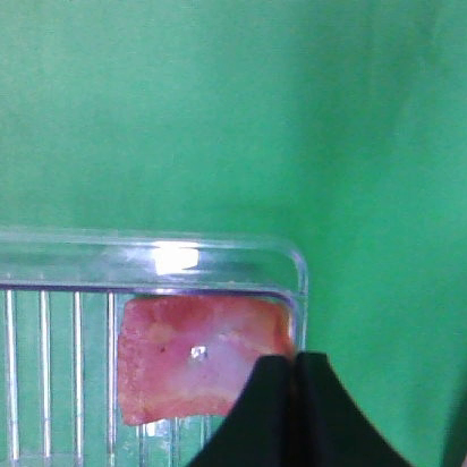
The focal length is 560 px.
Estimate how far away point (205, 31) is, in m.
0.179
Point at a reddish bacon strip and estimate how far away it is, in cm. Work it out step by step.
Position in the image: (183, 357)
Endpoints: (200, 295), (208, 415)
Size in pixels = sqrt((208 - 200)^2 + (415 - 295)^2) = 120 px
Physical size: about 4.3 cm
Depth = focal length * physical size / size in pixels = 560 * 4.3 / 120 = 20.1 cm
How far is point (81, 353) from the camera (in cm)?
19.3
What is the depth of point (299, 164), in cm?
18.8
